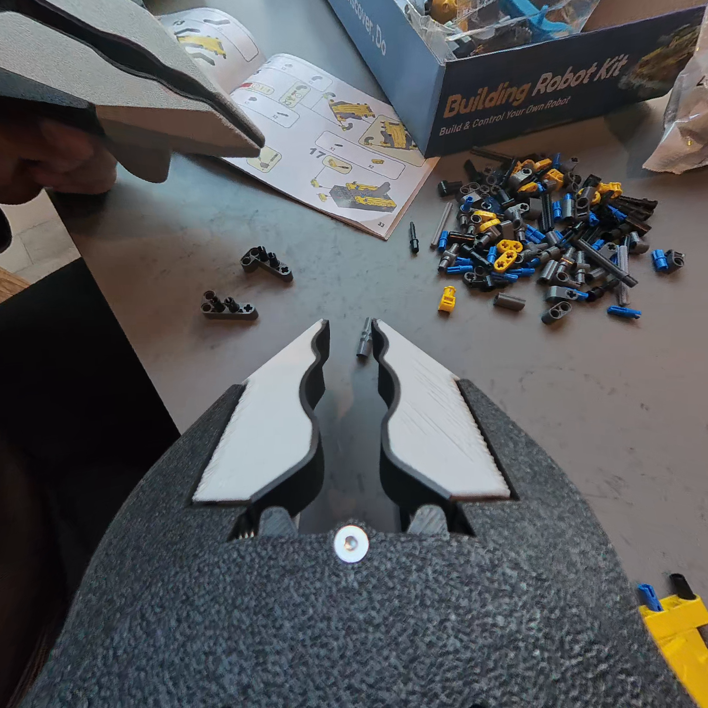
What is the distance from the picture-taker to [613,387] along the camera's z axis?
0.543 ft

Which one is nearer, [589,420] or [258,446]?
[258,446]

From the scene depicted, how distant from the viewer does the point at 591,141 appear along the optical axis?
23.8 cm

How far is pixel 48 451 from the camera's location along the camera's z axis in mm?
253

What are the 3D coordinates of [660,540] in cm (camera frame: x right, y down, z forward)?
(14.3, 8.7, 13.9)

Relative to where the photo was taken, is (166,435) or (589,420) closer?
(589,420)

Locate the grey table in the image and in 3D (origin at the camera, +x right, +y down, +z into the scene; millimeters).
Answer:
(536, 421), at (97, 36, 159)

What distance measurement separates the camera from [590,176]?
215 mm

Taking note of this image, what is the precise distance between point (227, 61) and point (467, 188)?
8.81 inches

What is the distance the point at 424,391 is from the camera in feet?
0.30

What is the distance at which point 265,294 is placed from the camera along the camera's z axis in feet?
0.60

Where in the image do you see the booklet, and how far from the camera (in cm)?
(325, 145), 22.7 cm

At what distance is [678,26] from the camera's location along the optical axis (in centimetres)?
19.8

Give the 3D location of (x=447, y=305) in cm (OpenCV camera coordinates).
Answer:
(5.5, -2.9, 17.6)

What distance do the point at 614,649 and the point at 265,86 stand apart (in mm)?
341

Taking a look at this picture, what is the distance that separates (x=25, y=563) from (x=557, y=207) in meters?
0.44

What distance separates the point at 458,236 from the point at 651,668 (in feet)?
0.64

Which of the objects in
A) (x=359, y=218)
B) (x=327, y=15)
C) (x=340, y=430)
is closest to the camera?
(x=340, y=430)

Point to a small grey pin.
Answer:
[364,339]

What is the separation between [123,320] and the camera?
176 mm
